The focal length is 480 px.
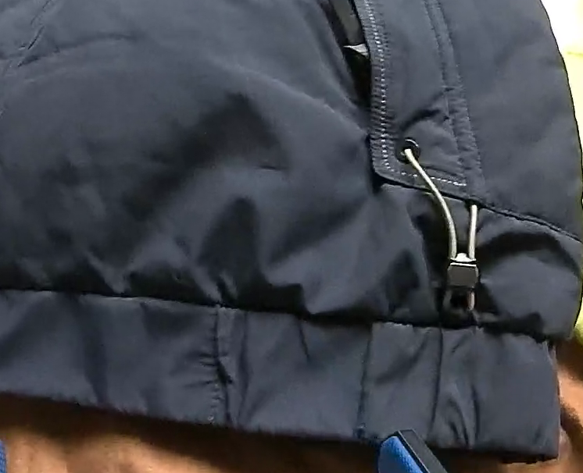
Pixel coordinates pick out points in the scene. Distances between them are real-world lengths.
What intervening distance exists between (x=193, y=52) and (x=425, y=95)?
10.2 cm

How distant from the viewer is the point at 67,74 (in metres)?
0.201

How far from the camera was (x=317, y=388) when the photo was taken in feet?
0.587

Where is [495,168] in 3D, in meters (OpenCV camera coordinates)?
(0.090, -0.031, 0.196)

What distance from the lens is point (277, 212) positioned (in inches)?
7.27

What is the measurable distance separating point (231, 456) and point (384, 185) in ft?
0.427

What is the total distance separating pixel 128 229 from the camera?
0.186m

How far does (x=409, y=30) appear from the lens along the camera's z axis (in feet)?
0.695

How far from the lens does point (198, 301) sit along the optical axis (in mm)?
185

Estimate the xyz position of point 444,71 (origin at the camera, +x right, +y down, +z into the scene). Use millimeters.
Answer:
(73, -77, 208)

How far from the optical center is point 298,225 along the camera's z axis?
18.4 centimetres

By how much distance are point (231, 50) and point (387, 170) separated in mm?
83

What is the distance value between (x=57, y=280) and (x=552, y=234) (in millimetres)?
215

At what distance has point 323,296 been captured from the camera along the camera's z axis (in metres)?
0.181

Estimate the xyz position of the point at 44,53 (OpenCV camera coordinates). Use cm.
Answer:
(-11.9, -9.8, 21.0)

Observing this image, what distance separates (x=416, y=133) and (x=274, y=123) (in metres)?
0.060

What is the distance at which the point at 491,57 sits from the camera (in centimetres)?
21.5

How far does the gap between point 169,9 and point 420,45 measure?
118 millimetres
